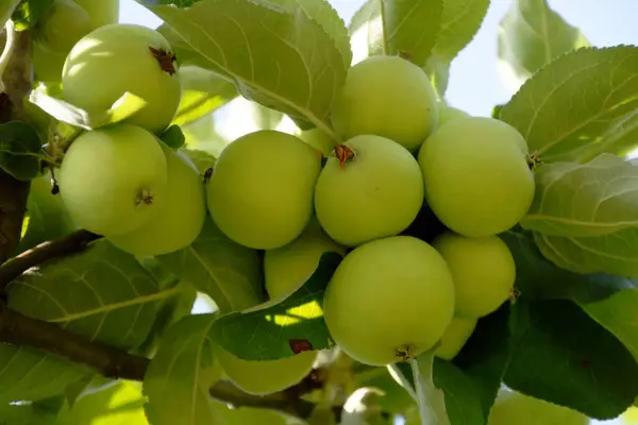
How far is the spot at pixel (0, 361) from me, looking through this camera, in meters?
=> 0.570m
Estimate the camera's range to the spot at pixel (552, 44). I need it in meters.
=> 0.733m
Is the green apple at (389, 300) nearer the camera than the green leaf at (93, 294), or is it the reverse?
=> the green apple
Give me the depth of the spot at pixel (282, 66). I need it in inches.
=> 21.4in
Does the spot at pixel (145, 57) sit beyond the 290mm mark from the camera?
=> yes
